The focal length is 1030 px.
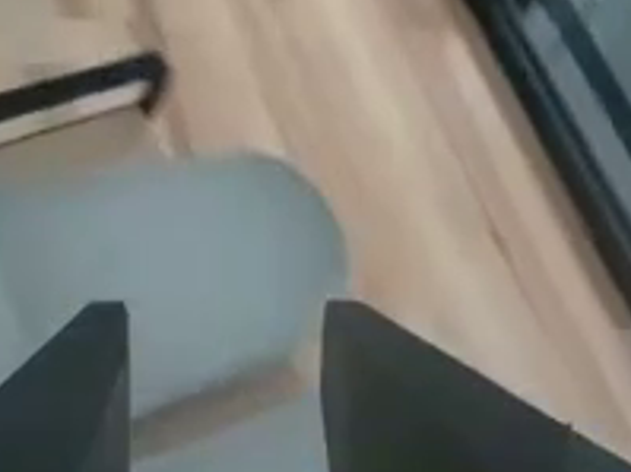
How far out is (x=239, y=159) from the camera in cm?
37.9

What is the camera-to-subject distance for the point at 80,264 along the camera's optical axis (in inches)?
13.30

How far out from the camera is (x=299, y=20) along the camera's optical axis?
0.666 m

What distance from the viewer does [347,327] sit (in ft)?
0.331

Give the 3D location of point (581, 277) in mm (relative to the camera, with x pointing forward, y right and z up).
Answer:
(651, 155, -23)

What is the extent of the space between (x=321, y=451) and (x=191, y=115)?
308 millimetres

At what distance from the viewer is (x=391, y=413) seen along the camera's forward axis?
89mm

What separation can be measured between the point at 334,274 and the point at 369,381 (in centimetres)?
27.5

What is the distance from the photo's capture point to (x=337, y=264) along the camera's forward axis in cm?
37.1

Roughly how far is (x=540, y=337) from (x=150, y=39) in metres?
0.285

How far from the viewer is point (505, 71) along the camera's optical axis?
0.714 metres

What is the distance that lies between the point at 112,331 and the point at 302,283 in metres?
0.263

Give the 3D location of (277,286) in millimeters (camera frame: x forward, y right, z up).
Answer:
(355, -14, -17)

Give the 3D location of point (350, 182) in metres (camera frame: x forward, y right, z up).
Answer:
(0.618, 0.018, 0.033)

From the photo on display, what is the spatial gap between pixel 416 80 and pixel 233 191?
334mm

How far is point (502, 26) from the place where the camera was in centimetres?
71.7

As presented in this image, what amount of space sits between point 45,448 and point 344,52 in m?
0.614

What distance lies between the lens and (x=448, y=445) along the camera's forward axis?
0.258 ft
